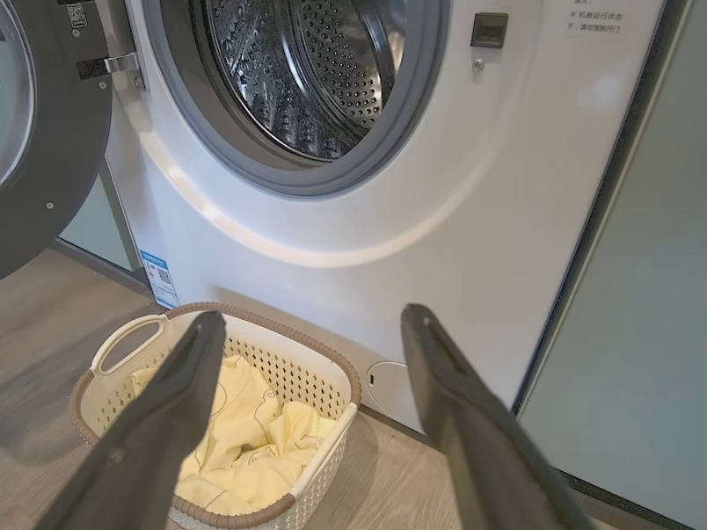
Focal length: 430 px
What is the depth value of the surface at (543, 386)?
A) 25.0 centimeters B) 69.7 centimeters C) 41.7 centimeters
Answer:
C)
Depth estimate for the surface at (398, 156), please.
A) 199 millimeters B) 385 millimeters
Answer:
B)
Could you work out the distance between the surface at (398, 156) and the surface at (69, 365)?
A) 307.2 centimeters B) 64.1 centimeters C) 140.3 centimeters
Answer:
B)
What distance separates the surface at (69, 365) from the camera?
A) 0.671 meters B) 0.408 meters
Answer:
A)
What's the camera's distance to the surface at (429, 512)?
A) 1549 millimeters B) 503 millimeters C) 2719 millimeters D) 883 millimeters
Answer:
B)
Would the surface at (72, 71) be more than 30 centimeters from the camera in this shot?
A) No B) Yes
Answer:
B)
